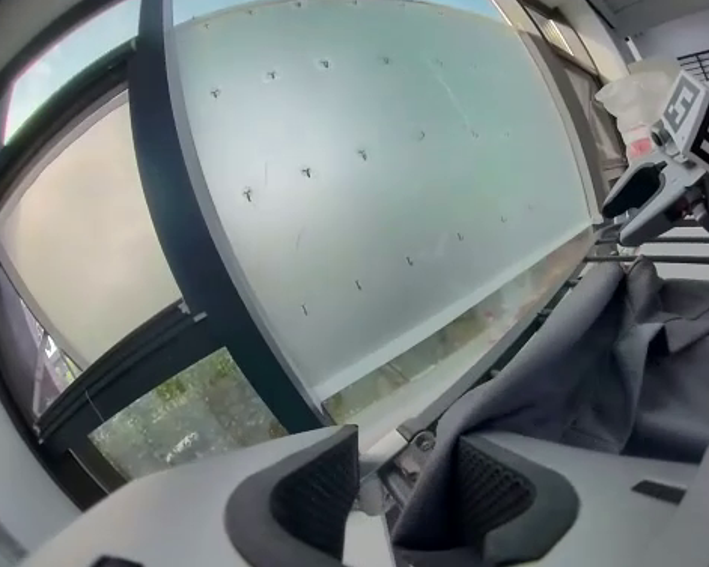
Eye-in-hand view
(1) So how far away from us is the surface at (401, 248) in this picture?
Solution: 0.595 m
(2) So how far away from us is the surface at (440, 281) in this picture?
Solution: 0.626 m
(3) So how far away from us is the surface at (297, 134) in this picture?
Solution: 0.527 m
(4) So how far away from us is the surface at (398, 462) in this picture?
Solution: 0.152 m
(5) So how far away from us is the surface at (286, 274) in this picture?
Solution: 0.534 m
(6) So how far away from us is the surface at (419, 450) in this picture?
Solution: 0.151 m
